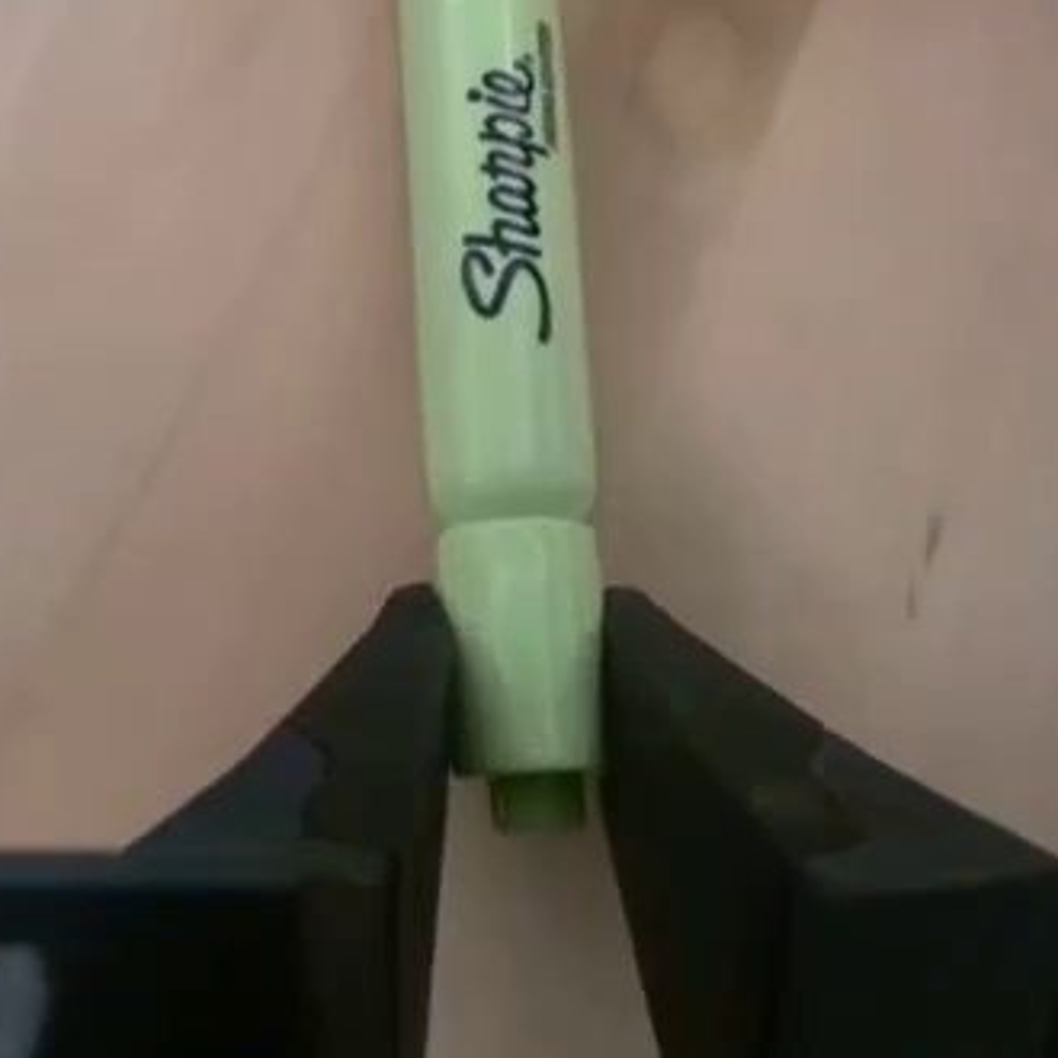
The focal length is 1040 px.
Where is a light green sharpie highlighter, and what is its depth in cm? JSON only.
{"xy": [504, 299], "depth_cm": 10.3}
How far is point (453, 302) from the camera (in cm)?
10.4
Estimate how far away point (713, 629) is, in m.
0.108
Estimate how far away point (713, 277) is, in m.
0.115
